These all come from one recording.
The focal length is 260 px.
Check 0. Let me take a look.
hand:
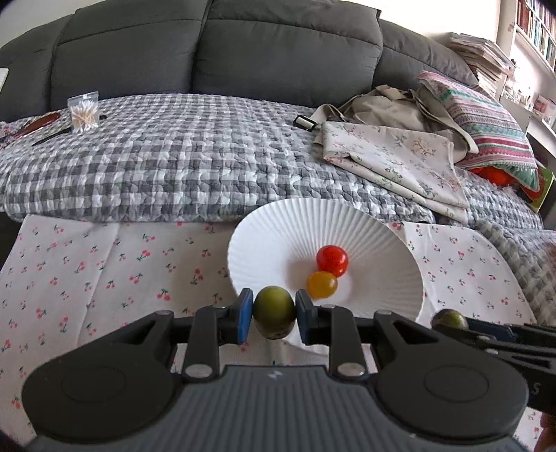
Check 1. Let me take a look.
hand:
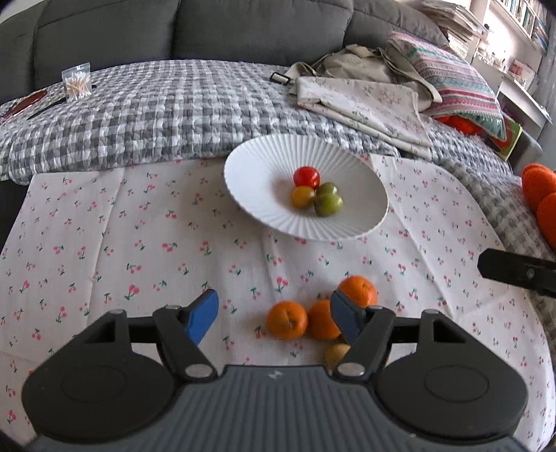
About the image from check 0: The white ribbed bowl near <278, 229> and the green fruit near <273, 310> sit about 0.180 m from each other.
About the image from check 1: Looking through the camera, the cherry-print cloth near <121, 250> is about 0.253 m away.
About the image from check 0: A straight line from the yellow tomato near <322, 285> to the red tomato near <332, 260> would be 0.031 m long.
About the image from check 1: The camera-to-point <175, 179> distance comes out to 0.338 m.
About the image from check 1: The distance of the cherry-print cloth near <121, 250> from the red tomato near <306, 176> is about 0.243 m.
